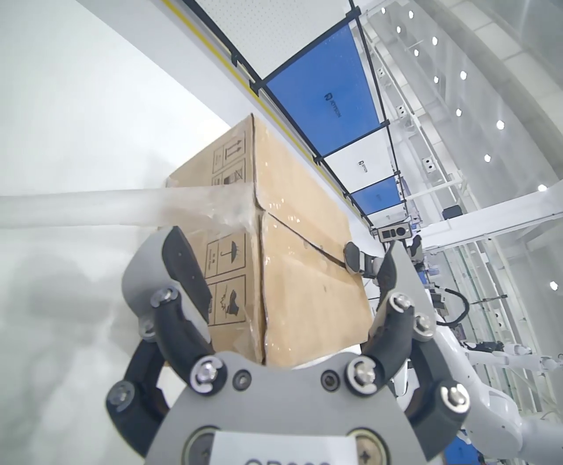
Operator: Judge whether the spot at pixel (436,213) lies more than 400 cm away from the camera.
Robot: Yep
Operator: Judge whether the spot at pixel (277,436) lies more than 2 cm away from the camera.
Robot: Yep
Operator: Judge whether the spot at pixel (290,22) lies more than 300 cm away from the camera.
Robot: Nope
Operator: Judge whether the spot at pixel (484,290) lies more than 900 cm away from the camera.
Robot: Nope
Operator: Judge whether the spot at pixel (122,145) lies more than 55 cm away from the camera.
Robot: Nope
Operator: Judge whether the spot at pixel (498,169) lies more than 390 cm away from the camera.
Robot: Yep
